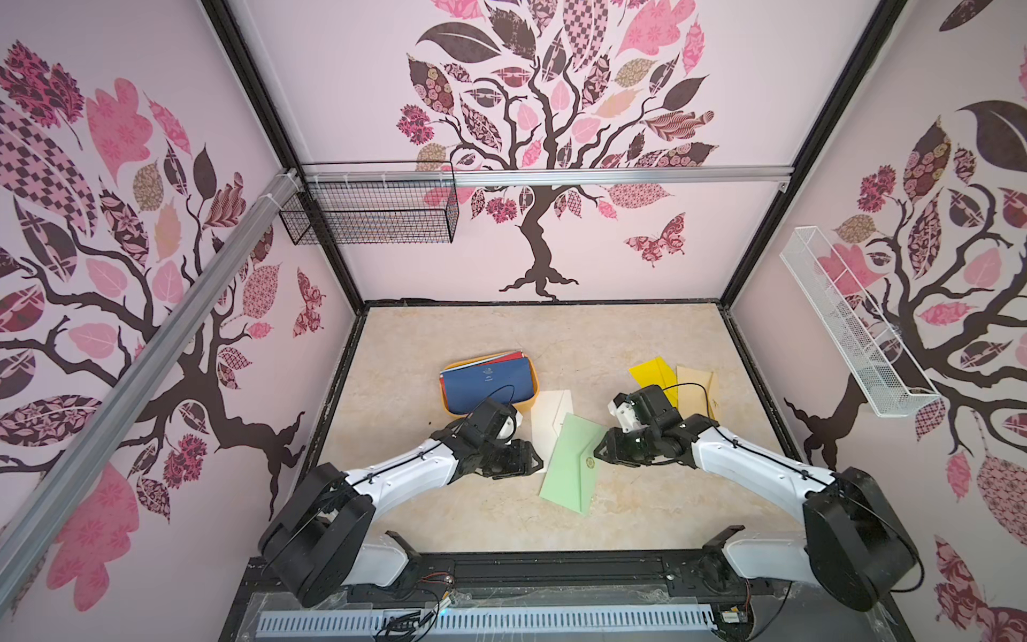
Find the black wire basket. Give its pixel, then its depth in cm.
(311, 216), 100.0 cm
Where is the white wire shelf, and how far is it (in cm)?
(847, 320), 82.1 cm
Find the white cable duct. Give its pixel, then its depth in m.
(415, 625), 0.688 m
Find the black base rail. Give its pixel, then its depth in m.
(672, 579), 0.744 m
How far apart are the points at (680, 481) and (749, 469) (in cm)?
38.3
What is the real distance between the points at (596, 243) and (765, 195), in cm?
44.8
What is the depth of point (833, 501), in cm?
43.2
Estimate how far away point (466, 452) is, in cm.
62.7
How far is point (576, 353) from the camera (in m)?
1.11
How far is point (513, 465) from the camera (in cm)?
75.6
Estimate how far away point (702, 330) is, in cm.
118.5
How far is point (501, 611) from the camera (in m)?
0.72
